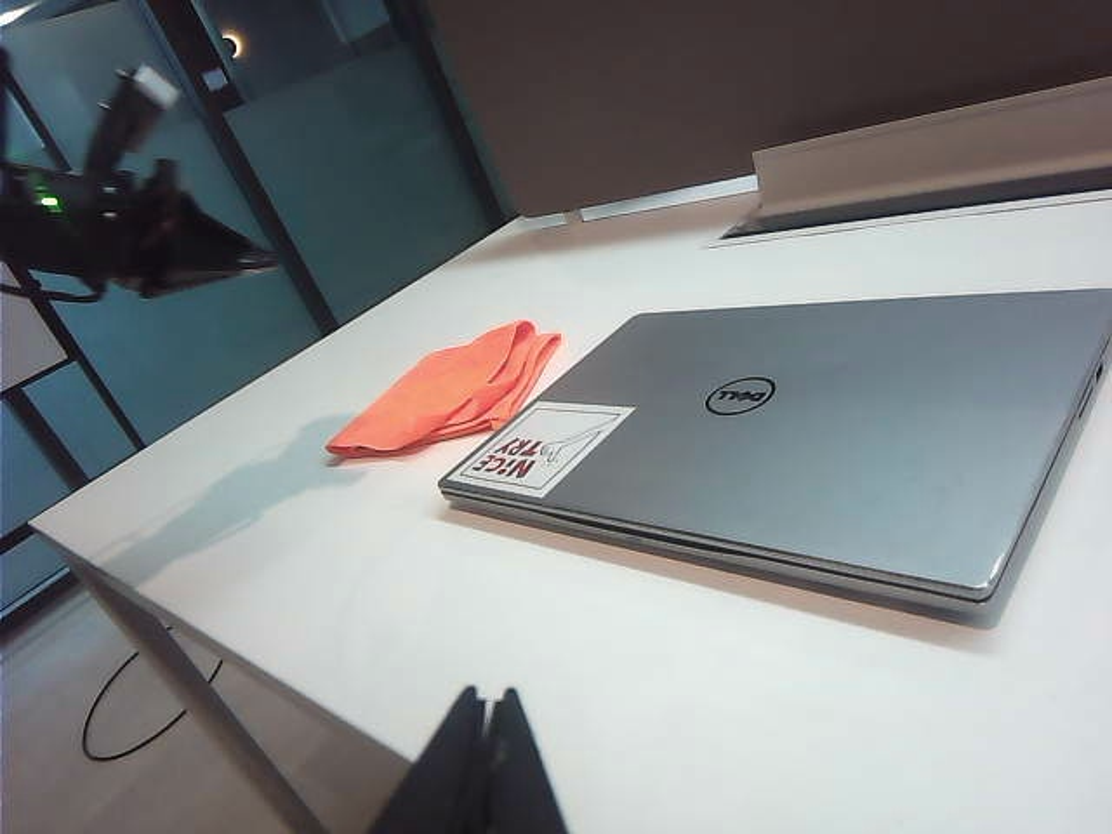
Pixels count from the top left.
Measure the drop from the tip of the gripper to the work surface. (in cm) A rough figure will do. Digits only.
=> 16
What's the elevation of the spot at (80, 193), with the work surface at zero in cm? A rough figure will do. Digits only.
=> 25
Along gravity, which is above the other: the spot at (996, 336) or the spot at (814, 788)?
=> spot at (996, 336)
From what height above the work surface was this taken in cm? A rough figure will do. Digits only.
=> 23
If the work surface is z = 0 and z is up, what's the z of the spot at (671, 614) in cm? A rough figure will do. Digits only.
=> 0
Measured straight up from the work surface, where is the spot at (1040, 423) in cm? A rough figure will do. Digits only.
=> 2
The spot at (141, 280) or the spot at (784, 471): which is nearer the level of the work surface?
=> spot at (784, 471)
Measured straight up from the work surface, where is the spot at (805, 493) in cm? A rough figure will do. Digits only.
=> 2
